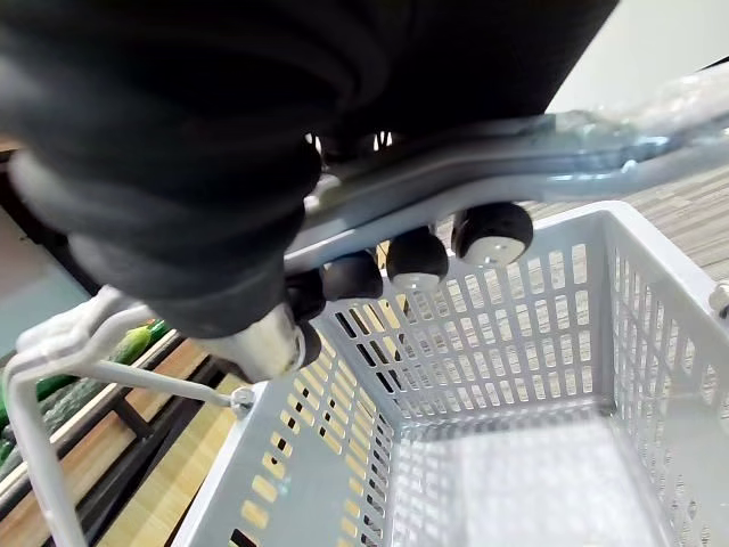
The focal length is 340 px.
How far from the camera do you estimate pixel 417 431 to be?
36.9cm

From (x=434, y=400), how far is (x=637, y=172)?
31.7cm

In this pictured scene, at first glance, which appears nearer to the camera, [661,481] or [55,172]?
[55,172]

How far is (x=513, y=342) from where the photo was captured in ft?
0.975

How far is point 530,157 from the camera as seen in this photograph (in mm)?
71

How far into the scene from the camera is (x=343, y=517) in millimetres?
265

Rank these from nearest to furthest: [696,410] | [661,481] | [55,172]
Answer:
1. [55,172]
2. [696,410]
3. [661,481]

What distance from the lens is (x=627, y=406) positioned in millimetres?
268

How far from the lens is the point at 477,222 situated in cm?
8.9

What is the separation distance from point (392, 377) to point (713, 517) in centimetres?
22.8

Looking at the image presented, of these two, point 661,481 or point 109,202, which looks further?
point 661,481

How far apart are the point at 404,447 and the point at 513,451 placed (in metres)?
0.104

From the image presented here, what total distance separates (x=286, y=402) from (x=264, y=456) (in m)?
0.039

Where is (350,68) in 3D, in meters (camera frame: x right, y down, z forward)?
(-0.001, -0.033, 0.052)

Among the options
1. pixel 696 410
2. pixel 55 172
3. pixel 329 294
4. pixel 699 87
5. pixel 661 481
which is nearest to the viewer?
pixel 55 172

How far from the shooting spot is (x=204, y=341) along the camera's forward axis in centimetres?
7.8

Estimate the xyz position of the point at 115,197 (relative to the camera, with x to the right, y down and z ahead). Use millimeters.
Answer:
(-33, -12, 47)

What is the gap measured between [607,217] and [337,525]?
0.933 ft

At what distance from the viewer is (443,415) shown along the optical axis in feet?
1.188

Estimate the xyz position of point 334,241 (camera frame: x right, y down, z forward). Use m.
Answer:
(-0.006, -0.011, 0.086)

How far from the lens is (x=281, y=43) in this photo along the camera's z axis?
1.72 inches

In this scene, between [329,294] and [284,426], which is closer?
[329,294]

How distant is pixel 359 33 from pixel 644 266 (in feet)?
0.689
